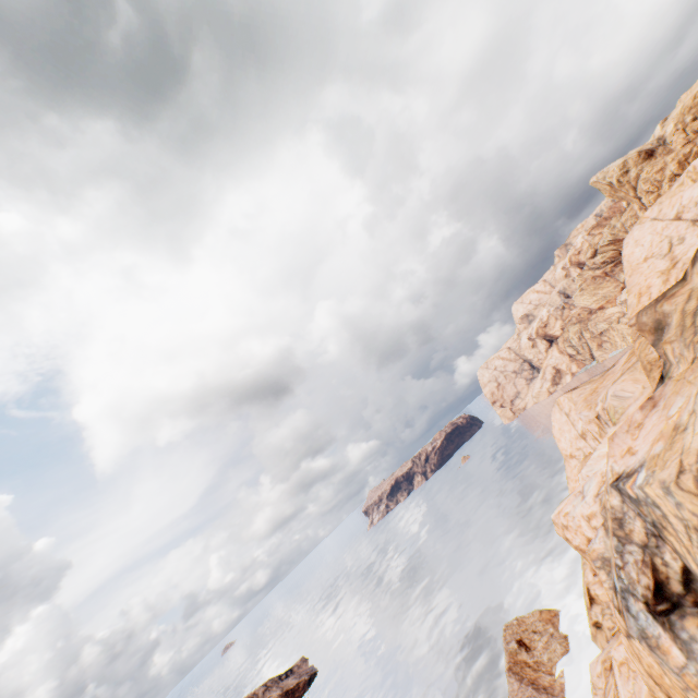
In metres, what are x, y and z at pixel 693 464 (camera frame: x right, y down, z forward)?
(8.81, 2.95, 8.94)

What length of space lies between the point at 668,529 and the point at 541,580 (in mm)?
53876

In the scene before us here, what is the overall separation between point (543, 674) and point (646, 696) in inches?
964

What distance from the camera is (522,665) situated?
1556 inches

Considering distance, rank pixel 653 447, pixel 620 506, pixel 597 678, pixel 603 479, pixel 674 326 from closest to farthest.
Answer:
1. pixel 653 447
2. pixel 620 506
3. pixel 603 479
4. pixel 674 326
5. pixel 597 678

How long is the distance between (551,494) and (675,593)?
72433 millimetres

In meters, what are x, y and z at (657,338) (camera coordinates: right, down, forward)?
(19.53, -0.66, 22.12)

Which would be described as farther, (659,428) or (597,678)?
(597,678)

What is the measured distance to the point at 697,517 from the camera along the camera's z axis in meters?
8.66

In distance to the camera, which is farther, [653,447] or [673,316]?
[673,316]

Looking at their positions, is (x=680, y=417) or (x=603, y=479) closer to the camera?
(x=680, y=417)

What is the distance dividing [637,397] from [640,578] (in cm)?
1819

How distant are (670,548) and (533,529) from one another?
217 ft

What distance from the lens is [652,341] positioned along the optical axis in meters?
22.5

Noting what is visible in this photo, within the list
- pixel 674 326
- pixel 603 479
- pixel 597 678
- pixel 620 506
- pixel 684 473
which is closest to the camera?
pixel 684 473

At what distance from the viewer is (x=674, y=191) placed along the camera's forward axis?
29672mm

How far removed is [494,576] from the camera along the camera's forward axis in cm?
6256

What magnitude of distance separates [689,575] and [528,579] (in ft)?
182

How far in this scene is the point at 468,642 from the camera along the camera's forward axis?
52750 mm

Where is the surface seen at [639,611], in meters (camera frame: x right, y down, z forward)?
(9.55, 8.62, 11.47)

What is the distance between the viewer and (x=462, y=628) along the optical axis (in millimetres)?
56781

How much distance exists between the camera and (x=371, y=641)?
79.8 metres

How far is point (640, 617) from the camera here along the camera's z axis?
37.4 feet
